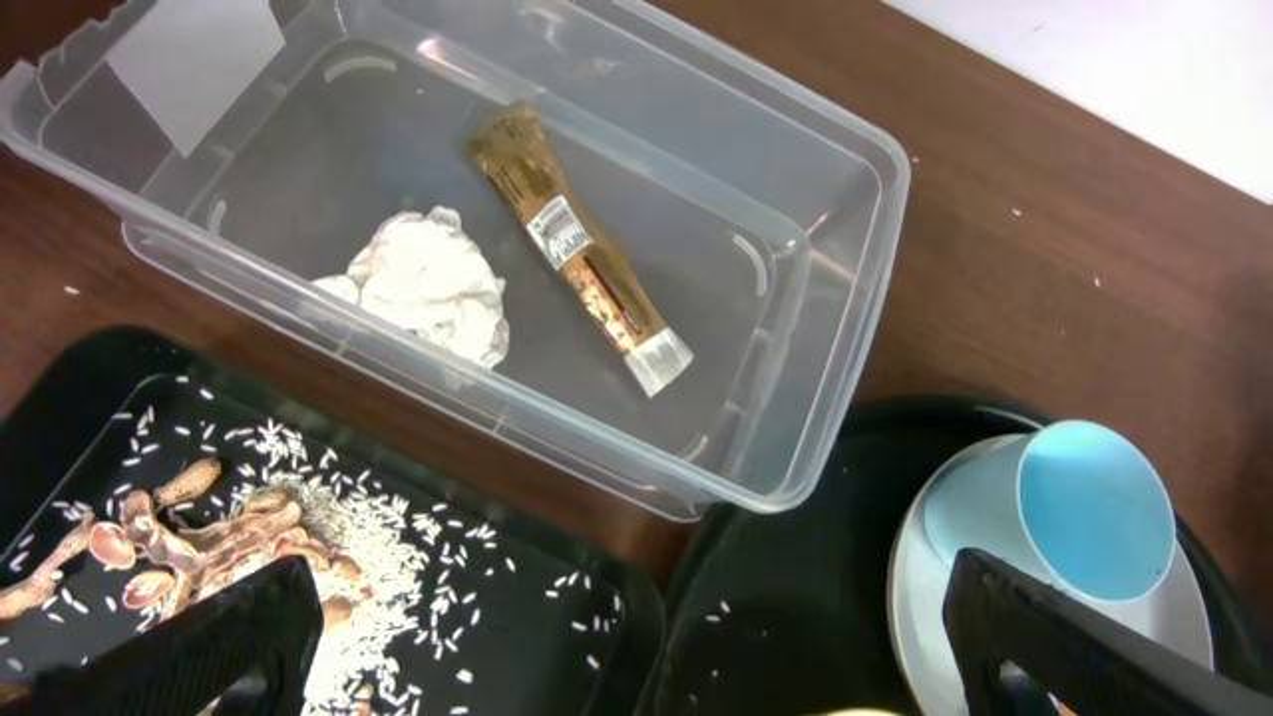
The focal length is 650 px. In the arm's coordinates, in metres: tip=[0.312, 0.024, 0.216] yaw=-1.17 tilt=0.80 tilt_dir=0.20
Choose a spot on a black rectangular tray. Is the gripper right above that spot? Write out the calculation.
Black rectangular tray: pixel (528, 657)
Going straight down, the gripper lands at: (536, 580)
Error right in the image ≈ -0.002 m
Error up in the image ≈ -0.033 m
Image right, in the arm's axes = (cos(yaw), sin(yaw)) = (cos(-1.17), sin(-1.17)) = (0.390, -0.921)
Image up, in the arm's axes = (-sin(yaw), cos(yaw)) = (0.921, 0.390)
Move = error right * image right + error up * image up = -0.002 * (0.390, -0.921) + (-0.033) * (0.921, 0.390) = (-0.031, -0.011) m
New position = tip + move = (0.312, 0.024) + (-0.031, -0.011) = (0.281, 0.013) m
Length of the move = sqrt((-0.031)^2 + (-0.011)^2) = 0.033 m
Lined up (within 0.02 m)? 0.033 >= 0.02, so no
